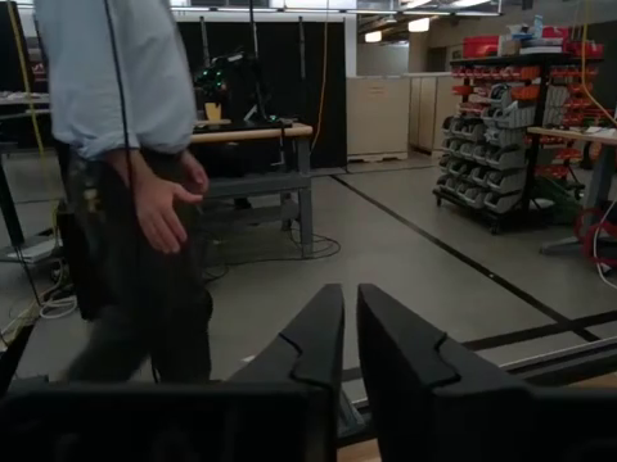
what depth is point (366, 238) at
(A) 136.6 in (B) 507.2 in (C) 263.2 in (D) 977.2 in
A
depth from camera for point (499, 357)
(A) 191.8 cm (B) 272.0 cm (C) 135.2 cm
A
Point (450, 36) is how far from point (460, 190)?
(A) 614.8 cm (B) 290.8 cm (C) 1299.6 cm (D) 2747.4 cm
B
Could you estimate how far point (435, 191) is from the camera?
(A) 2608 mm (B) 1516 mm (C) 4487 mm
C
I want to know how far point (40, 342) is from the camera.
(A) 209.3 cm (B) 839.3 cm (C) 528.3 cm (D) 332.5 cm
A
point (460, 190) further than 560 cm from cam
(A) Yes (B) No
B
